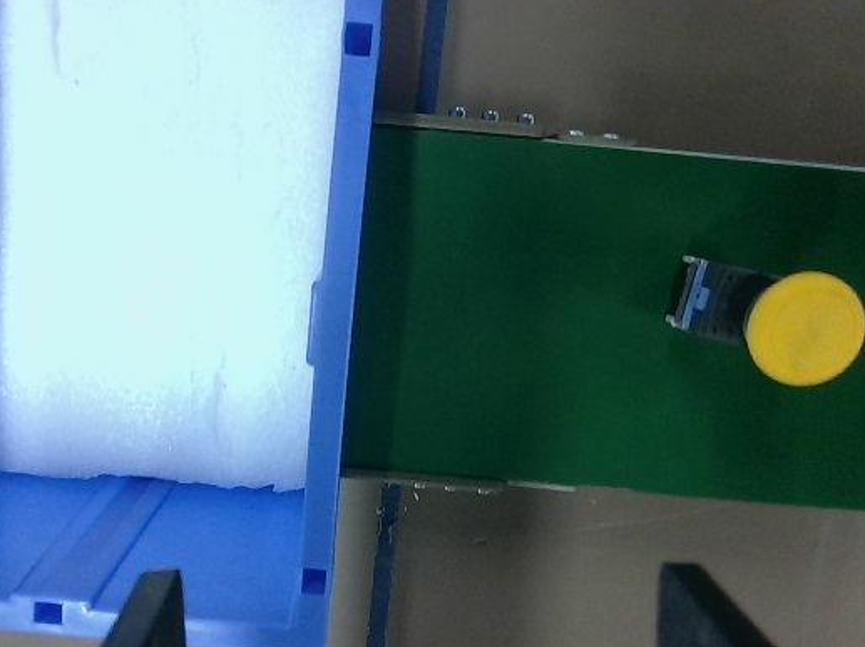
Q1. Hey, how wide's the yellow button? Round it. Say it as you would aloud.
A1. Four centimetres

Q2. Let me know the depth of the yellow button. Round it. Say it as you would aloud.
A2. Twenty-eight centimetres

